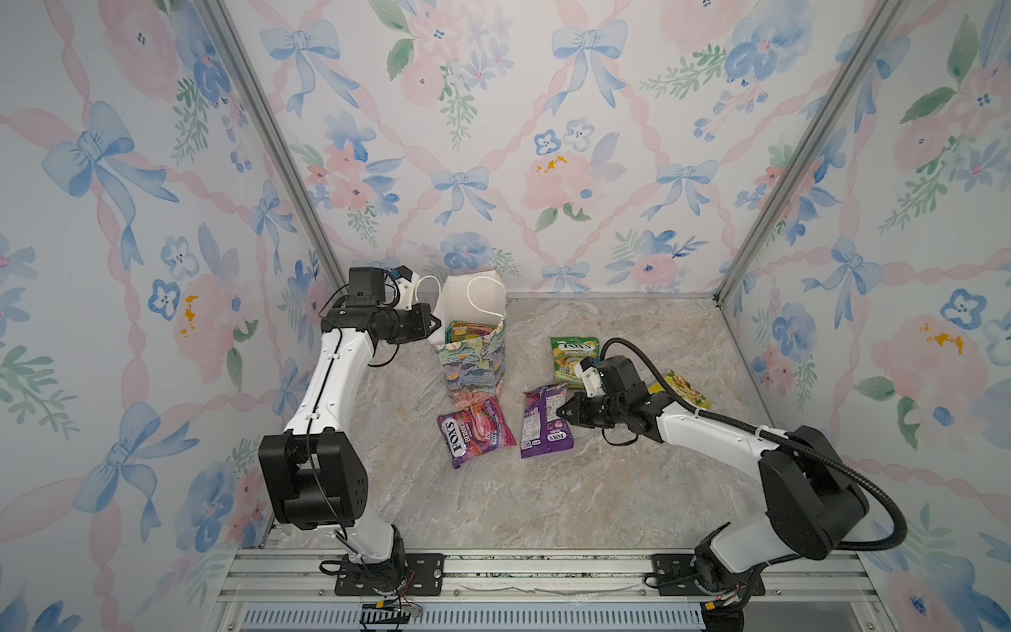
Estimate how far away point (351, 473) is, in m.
0.459
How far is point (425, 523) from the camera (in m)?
0.818
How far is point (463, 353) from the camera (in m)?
0.823
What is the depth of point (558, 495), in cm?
85.4
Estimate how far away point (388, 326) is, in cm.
69.8
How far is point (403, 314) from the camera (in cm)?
73.8
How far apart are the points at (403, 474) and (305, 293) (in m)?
0.556
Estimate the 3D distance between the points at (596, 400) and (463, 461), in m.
0.333
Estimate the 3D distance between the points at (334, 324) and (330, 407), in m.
0.155
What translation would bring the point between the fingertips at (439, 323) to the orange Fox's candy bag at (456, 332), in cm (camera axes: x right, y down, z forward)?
1.8, 1.9, 13.1
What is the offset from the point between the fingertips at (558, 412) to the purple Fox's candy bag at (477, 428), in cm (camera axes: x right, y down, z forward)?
-18.5, 4.2, 2.8
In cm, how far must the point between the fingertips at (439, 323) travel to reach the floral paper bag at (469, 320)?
16.4
